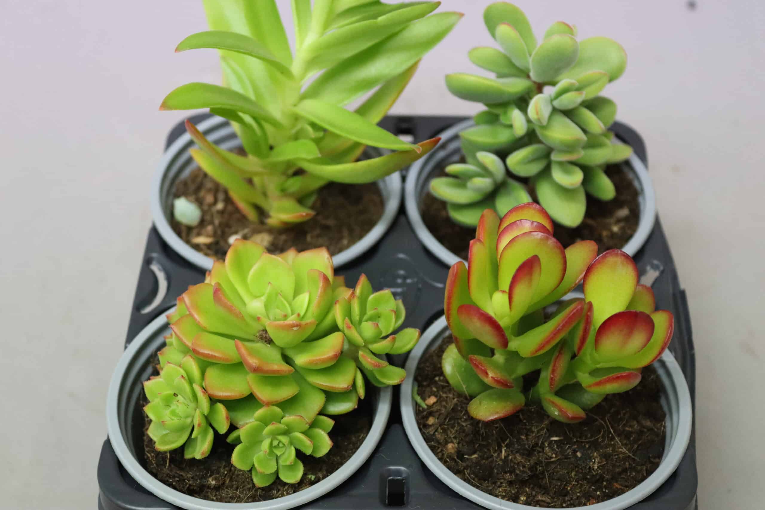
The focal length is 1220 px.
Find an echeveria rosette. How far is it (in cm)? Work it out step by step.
Position in the image: (280, 331)
Endpoints: (177, 308), (408, 347)
Size in pixels = sqrt((408 - 177)**2 + (347 - 308)**2) = 234 px
True size ~ 7.0 cm
Distance = focal length * true size / size in pixels = 1220 * 7.0 / 234 = 36.5 cm
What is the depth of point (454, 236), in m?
0.45
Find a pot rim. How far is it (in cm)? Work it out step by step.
Position in the image: (205, 260)
Endpoints: (152, 187), (393, 219)
Size in pixels = sqrt((393 - 152)**2 + (219 - 187)**2) = 243 px
True size ~ 8.8 cm
Distance = focal length * true size / size in pixels = 1220 * 8.8 / 243 = 44.2 cm
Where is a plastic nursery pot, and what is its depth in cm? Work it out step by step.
Position in the image: (454, 154)
Endpoints: (404, 186), (654, 204)
Size in pixels = sqrt((654 - 404)**2 + (204 - 186)**2) = 251 px
True size ~ 9.3 cm
Distance = focal length * true size / size in pixels = 1220 * 9.3 / 251 = 45.2 cm
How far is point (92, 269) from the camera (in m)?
0.52
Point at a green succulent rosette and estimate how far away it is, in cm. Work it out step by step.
Position in the image: (542, 338)
Endpoints: (446, 294), (664, 349)
Size in pixels = sqrt((664 - 446)**2 + (349 - 294)**2) = 225 px
True size ~ 6.4 cm
Distance = focal length * true size / size in pixels = 1220 * 6.4 / 225 = 34.7 cm
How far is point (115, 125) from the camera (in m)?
0.57
